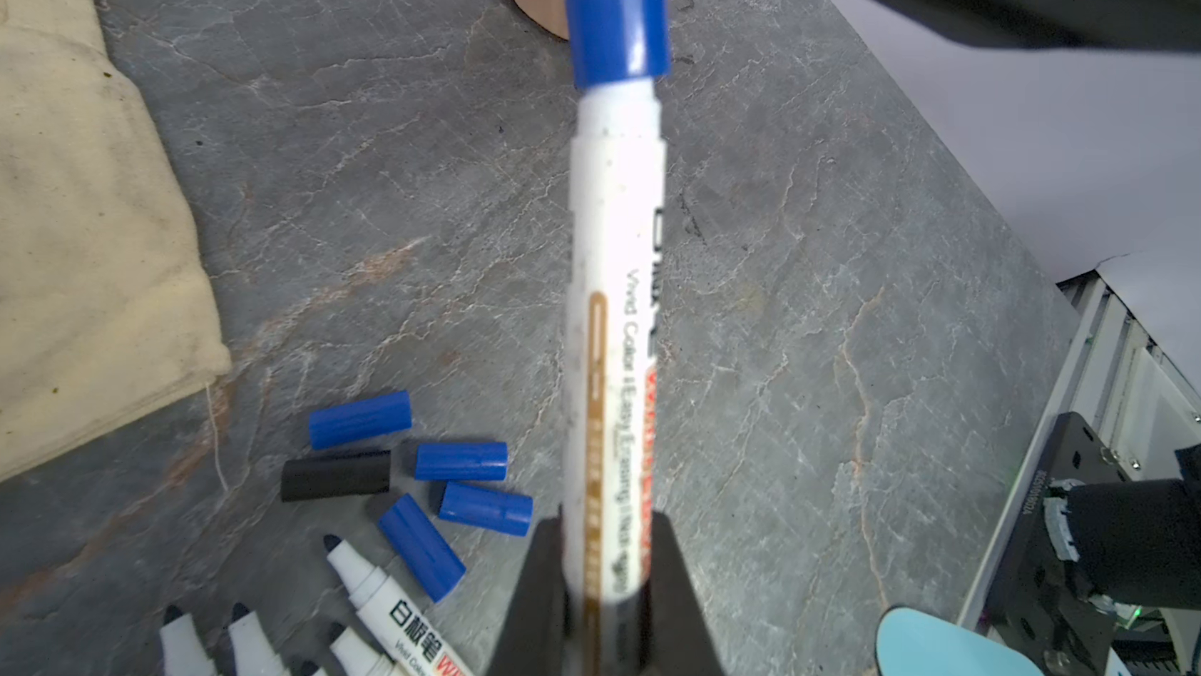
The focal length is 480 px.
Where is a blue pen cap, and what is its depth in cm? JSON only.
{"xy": [442, 460], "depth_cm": 18.2}
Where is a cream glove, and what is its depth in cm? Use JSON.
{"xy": [57, 308], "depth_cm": 16.0}
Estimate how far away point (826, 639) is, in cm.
22.5
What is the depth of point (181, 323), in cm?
16.7
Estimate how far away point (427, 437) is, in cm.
19.4
